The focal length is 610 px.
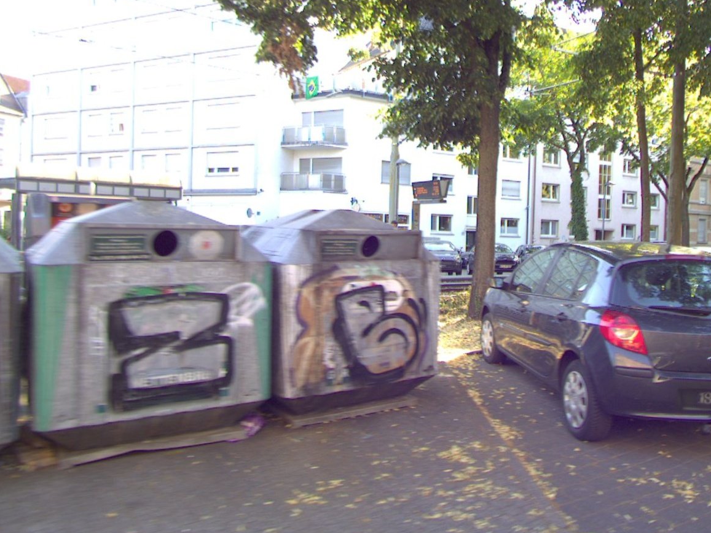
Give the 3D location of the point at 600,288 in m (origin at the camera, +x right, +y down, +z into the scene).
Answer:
(1.87, 0.16, 4.54)

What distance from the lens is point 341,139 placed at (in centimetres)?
3858

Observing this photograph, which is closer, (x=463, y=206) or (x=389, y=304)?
(x=389, y=304)

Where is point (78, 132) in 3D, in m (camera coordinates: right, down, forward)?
(-19.84, -9.28, 44.33)

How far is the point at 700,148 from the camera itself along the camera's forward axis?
31995 millimetres

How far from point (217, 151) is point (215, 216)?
3910 mm

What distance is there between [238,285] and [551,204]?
153ft

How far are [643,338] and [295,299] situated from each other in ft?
8.23

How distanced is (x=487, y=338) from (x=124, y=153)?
40065 millimetres

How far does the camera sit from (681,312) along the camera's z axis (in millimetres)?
4296

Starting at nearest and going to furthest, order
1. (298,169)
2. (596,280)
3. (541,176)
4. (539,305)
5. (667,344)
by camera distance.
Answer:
(667,344) < (596,280) < (539,305) < (298,169) < (541,176)

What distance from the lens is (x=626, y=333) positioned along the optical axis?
14.1 feet

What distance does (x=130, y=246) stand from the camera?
3.96 metres

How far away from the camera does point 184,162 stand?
39730mm

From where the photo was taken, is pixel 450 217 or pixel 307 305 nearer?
pixel 307 305

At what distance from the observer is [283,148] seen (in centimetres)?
3986

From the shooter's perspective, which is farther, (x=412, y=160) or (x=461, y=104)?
(x=412, y=160)

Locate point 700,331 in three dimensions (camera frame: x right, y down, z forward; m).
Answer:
(2.44, 0.44, 4.19)

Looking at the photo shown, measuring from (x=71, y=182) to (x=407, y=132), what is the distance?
9907 millimetres

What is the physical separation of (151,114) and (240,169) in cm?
844

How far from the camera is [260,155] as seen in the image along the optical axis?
123 feet

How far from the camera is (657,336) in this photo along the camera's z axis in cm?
421

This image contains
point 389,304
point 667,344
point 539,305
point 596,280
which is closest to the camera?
point 667,344
